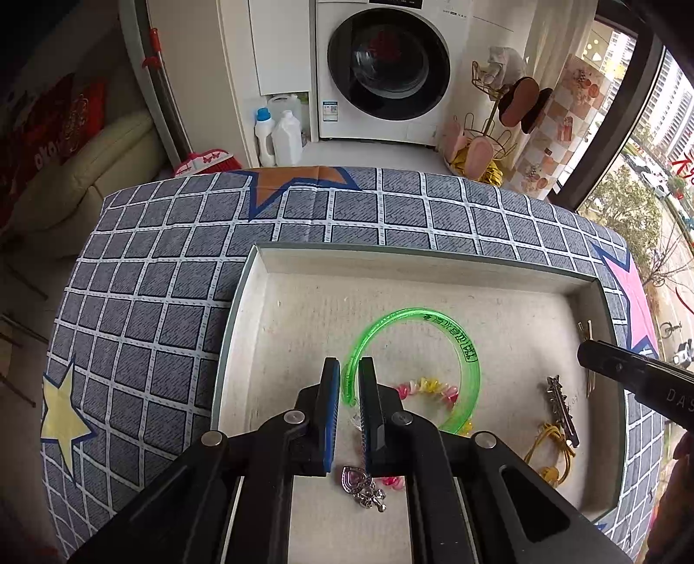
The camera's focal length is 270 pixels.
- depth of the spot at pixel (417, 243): 20.8 cm
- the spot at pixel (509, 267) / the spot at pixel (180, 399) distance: 24.9 cm
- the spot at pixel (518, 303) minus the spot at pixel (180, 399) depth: 3.6 cm
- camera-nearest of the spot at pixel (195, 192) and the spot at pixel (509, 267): the spot at pixel (509, 267)
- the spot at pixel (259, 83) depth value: 84.9 cm
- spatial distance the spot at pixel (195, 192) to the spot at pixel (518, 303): 31.8 cm
